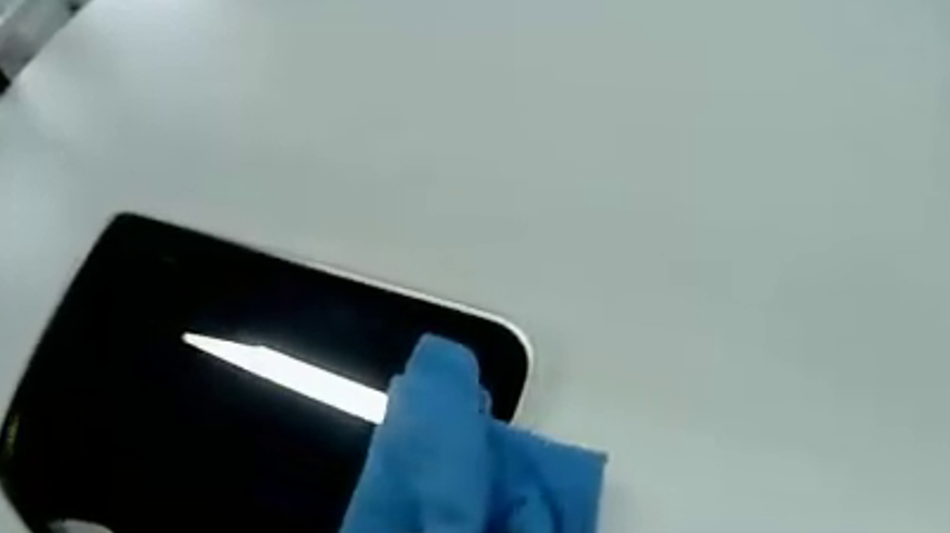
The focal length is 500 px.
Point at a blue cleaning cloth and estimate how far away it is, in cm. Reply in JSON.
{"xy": [458, 477], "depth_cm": 10.9}
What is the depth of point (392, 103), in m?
0.22
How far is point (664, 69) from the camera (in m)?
0.20
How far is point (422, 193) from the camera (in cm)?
19.1
